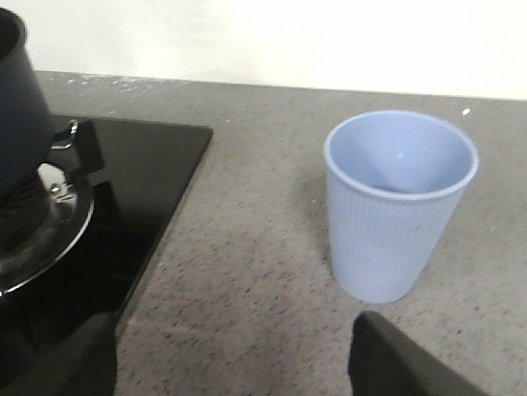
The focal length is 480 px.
Question: Judging by the image, how wide do you think the pale blue ribbed cup @ column 402, row 167 is? Tell me briefly.
Answer: 7.5 cm

Question: How long would the pale blue ribbed cup @ column 402, row 167 be if I held it up to a ruler? Tell me briefly.
Answer: close to 11.7 cm

